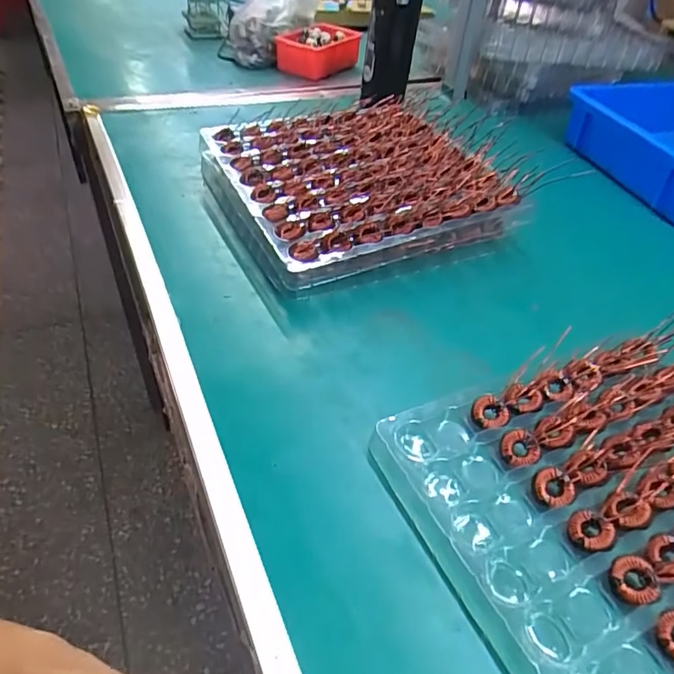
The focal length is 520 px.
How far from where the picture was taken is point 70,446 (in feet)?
3.714

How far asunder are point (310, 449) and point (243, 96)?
713mm

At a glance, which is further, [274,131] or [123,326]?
[123,326]

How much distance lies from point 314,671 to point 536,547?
15.5 centimetres

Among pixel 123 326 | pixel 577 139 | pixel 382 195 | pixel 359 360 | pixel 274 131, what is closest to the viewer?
pixel 359 360

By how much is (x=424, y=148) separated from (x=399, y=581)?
0.488 meters

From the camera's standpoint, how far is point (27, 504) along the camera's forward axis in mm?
1042

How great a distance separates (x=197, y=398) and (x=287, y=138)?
36.9 cm

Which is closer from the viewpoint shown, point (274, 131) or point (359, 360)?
point (359, 360)

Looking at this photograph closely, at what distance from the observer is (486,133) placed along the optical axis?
62.4 centimetres

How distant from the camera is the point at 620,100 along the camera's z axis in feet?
3.001

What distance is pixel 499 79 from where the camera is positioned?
92.9 cm

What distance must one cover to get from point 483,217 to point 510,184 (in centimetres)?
5.2

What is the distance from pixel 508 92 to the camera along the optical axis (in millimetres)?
933

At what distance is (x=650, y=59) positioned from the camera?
3.018 ft

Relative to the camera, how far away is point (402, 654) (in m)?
0.284

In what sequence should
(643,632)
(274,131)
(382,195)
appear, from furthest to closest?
(274,131)
(382,195)
(643,632)

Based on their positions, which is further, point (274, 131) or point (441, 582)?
point (274, 131)

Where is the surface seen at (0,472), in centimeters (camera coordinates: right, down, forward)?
(-70.4, 28.4, 107.2)

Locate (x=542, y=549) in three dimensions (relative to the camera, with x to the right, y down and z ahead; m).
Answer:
(0.131, 0.135, 0.328)

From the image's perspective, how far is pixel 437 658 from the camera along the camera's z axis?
282 millimetres

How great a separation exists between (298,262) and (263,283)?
56 mm

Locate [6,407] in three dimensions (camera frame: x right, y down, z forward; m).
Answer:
(-0.769, 0.163, 1.196)
